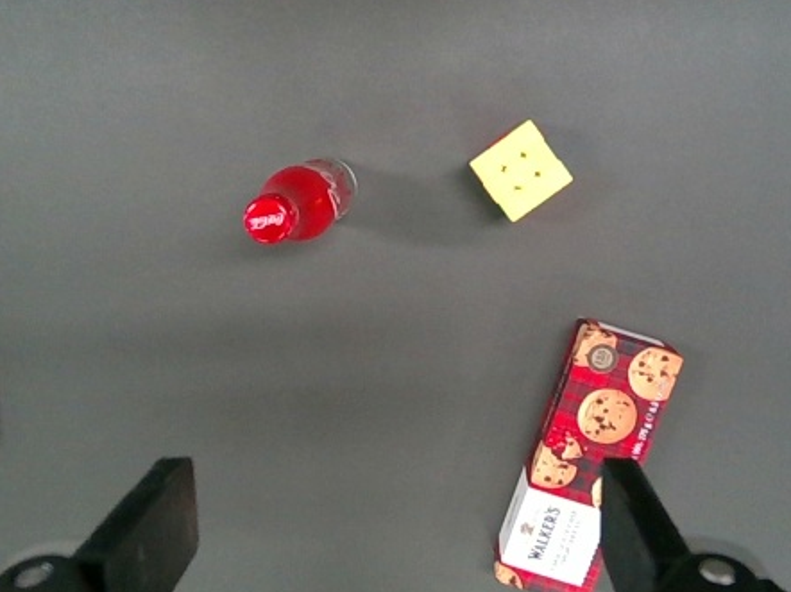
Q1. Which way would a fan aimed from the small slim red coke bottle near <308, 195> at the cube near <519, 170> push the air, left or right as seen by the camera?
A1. right

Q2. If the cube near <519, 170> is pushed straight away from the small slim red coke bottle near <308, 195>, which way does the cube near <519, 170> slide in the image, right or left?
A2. right

